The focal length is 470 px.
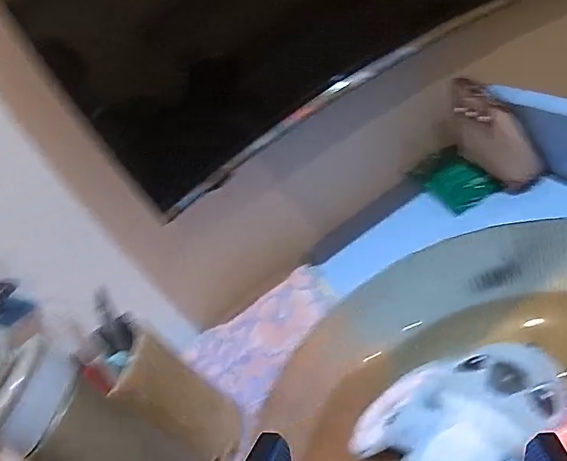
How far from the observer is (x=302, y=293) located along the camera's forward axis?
48.6 centimetres

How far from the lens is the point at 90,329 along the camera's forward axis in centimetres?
56.8

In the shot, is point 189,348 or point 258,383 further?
point 189,348

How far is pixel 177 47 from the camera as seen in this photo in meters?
0.38

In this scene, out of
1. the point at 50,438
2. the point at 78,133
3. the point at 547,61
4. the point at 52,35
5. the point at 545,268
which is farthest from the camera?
the point at 547,61

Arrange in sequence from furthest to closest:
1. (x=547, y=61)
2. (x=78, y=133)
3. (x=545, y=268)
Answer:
(x=547, y=61) > (x=78, y=133) > (x=545, y=268)

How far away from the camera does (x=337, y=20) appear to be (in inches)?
15.49

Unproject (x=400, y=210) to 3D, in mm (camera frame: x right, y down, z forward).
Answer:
(129, -23, 522)

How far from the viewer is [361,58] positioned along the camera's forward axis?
0.41 meters

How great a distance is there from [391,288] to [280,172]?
0.27 m

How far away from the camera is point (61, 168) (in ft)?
1.63

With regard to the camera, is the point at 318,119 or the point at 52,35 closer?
the point at 52,35

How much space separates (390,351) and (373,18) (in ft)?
0.95

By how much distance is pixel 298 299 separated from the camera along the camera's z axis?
0.48 metres

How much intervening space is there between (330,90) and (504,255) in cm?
21.2

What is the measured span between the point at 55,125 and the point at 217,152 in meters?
0.21

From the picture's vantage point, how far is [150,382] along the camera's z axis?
0.34 m

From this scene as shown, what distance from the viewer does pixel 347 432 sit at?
277 mm

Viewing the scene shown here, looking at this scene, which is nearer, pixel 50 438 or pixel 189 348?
pixel 50 438

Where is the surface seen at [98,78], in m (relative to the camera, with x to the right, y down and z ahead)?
(-0.168, -0.136, 0.383)

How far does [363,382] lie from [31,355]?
0.691 ft

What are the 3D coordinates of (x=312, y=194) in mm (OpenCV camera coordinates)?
(33, -42, 561)

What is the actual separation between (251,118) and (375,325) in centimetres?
21.3
